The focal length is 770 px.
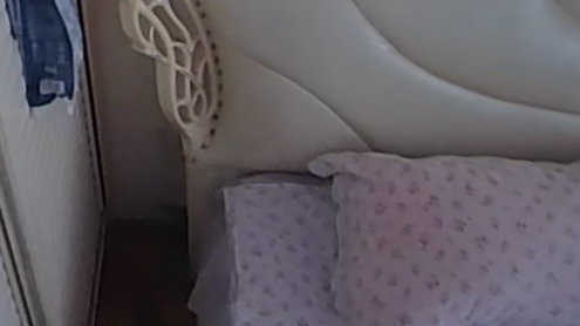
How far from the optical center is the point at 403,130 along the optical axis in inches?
60.31

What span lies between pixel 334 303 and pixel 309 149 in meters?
0.322

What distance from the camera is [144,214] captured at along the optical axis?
187.1cm

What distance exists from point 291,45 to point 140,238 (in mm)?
625

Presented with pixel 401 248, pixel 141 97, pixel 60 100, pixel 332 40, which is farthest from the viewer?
pixel 141 97

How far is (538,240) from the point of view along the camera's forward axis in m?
1.268

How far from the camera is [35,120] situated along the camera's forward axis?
1.185m

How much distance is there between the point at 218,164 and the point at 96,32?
0.416m

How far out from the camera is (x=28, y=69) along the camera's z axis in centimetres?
113.7

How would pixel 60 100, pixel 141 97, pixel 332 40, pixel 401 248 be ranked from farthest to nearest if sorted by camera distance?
pixel 141 97 → pixel 332 40 → pixel 401 248 → pixel 60 100

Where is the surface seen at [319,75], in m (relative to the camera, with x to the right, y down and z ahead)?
(0.061, -0.182, 1.600)

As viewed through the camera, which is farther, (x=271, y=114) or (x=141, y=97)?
(x=141, y=97)

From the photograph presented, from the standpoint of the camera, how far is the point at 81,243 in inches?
68.87

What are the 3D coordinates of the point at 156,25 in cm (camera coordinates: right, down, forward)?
(-25.4, -26.1, 144.4)

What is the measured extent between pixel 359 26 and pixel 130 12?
0.440 metres

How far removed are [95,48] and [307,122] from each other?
55.5 centimetres

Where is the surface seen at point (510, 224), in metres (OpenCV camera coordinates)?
(0.364, 0.101, 1.286)

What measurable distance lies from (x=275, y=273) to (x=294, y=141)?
0.275 meters

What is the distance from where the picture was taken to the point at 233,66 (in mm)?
1623

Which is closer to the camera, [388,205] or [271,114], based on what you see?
[388,205]

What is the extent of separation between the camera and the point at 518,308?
50.64 inches

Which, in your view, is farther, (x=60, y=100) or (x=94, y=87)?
(x=94, y=87)

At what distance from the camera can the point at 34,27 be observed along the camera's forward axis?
110.3 centimetres
